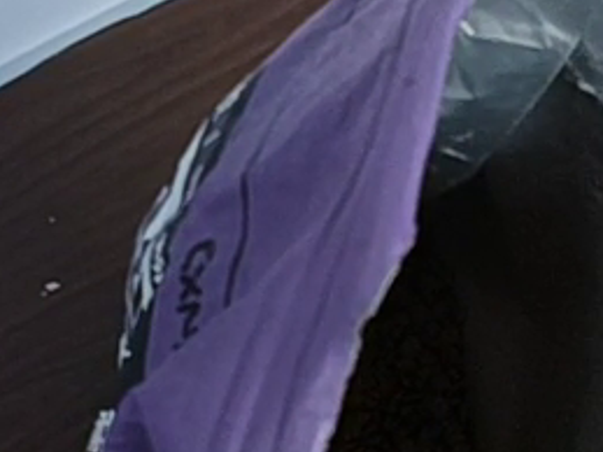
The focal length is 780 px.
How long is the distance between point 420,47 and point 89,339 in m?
0.36

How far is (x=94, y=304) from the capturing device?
1.424ft

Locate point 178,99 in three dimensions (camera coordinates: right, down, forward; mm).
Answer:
(-83, -86, 519)

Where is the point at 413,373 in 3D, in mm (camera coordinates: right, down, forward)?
(56, 73, 383)

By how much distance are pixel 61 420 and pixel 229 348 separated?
338 millimetres

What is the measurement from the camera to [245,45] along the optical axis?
21.53 inches

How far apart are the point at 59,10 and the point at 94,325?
0.27 meters

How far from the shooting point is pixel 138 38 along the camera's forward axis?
554 mm

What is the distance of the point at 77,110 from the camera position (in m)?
0.52

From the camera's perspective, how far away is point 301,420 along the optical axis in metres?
0.08

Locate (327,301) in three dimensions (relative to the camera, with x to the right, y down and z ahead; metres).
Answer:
(0.003, 0.008, 0.086)

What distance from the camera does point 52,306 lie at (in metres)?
0.43

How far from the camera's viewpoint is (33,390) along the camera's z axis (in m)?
0.41

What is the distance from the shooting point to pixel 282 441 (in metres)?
0.08

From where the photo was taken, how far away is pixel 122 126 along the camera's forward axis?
19.97 inches
